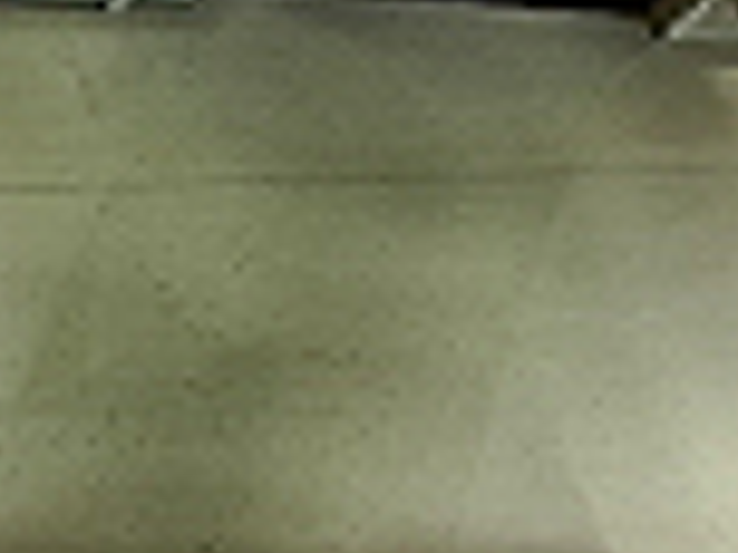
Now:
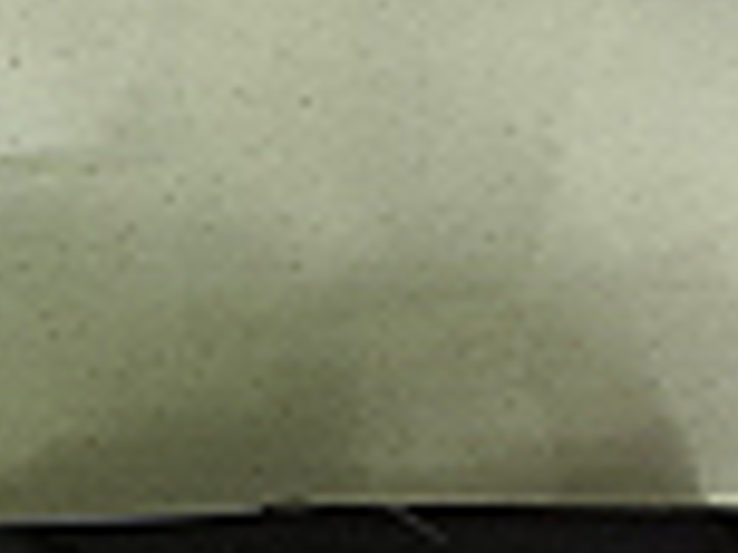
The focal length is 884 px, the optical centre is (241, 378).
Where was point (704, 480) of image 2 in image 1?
out of view
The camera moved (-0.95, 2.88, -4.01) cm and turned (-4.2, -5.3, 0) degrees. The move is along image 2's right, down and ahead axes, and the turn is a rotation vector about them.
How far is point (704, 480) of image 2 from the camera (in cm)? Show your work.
In image 1: out of view, so can't triangulate
Estimated depth ≈ 75.7 cm
